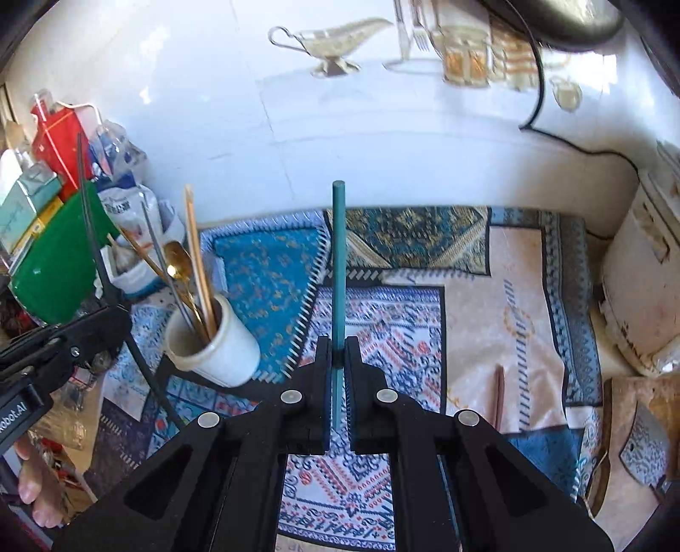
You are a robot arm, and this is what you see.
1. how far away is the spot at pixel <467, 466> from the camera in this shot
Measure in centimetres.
4.7
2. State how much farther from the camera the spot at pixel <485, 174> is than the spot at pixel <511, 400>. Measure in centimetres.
6.1
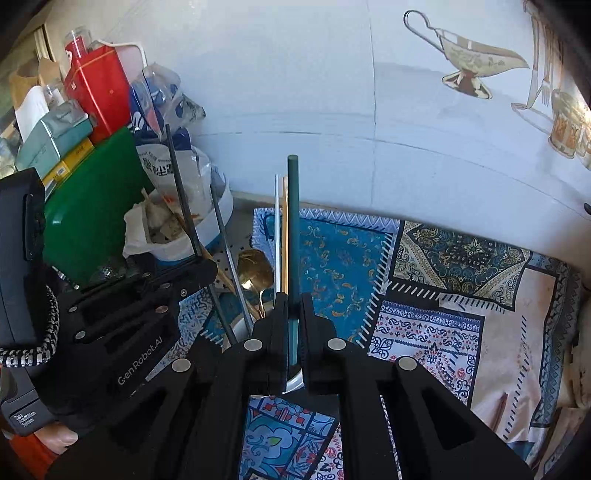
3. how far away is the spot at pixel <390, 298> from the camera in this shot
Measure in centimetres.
29.1
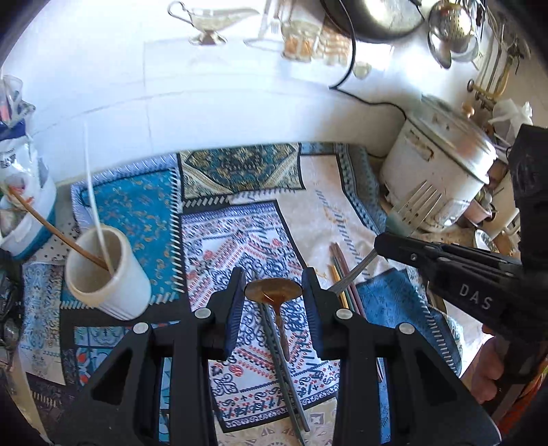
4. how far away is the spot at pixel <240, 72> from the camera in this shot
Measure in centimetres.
27.0
